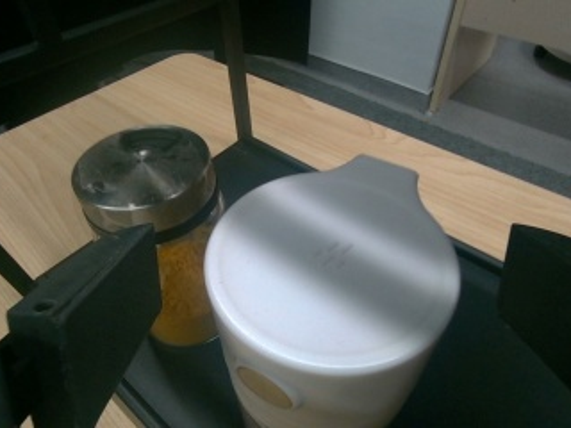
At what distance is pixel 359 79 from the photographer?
1.69m

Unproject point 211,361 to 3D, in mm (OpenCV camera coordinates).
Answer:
(-43, 85, 225)

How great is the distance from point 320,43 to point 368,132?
1490 mm

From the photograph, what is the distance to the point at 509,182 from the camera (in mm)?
335

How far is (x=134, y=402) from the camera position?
214 mm

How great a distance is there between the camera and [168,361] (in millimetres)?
226

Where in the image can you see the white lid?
(331,259)

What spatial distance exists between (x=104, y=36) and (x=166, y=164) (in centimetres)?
8.1

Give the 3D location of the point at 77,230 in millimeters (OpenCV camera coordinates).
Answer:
(-169, 14, 319)

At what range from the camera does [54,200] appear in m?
0.34

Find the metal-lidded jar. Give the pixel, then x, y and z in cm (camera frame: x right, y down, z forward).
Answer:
(147, 182), at (-5.8, -1.3, 16.4)

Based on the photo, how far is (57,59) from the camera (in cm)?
18.3

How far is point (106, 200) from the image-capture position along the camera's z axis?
158 millimetres

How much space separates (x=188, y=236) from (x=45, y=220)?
220mm

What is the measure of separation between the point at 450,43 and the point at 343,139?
123.2cm

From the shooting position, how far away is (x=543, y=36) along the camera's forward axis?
3.856 feet

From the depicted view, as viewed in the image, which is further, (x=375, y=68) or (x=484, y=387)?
(x=375, y=68)

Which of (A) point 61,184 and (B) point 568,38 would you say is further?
(B) point 568,38

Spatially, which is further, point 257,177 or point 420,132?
point 420,132
